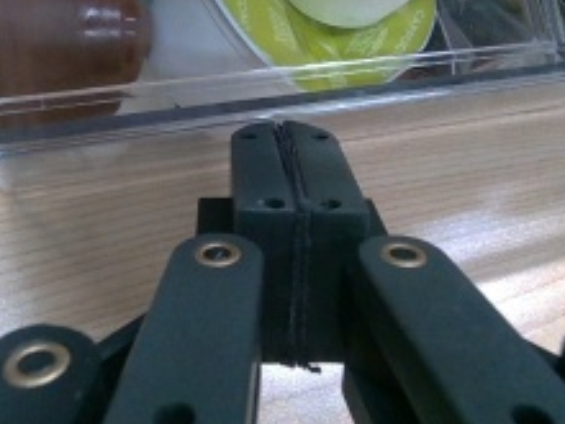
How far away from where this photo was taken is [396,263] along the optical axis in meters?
0.08

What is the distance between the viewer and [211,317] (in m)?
0.07

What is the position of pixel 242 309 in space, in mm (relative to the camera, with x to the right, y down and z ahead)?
(-5, 12, 68)

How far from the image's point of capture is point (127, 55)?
4.18 inches

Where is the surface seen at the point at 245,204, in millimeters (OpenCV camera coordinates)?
(-6, -1, 89)

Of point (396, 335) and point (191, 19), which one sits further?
point (191, 19)

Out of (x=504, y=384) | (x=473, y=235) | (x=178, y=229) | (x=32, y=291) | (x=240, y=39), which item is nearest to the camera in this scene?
(x=504, y=384)

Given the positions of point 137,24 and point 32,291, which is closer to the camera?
point 137,24

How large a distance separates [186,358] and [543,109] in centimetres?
23.0

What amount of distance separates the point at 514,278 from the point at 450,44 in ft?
0.28

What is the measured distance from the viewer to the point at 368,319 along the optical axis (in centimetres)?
7.7

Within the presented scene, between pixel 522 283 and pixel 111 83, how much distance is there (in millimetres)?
153

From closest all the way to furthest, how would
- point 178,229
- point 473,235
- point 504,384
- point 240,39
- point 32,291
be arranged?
point 504,384 < point 240,39 < point 32,291 < point 178,229 < point 473,235

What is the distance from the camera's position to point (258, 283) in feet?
0.24

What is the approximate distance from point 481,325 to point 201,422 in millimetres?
34

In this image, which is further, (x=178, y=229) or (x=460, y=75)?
(x=178, y=229)

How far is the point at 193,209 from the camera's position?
177 millimetres

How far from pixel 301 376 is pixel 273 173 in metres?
0.08

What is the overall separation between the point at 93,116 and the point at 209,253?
0.04m

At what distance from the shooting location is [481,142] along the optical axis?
0.23 m

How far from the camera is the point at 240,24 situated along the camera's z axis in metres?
0.11

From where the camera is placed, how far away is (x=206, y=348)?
0.06 meters

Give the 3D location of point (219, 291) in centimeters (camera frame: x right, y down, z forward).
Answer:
(-0.8, 1.0, 7.1)
